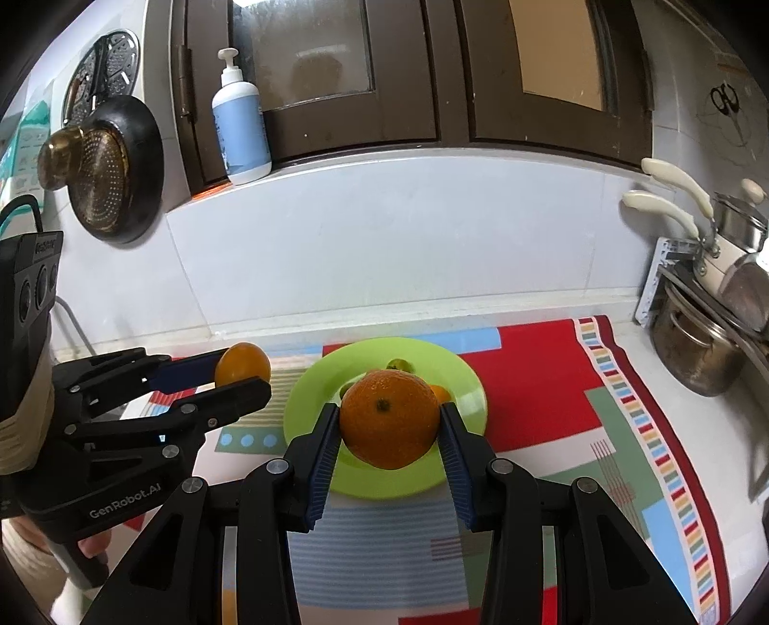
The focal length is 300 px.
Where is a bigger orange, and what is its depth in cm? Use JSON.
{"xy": [388, 413], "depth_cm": 10.4}
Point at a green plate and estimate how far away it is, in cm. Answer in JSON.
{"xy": [433, 363], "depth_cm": 35.5}
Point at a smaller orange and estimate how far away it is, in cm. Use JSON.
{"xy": [244, 361], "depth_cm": 14.8}
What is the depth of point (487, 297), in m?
0.388
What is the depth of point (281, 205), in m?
0.305
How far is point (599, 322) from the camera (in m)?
0.373
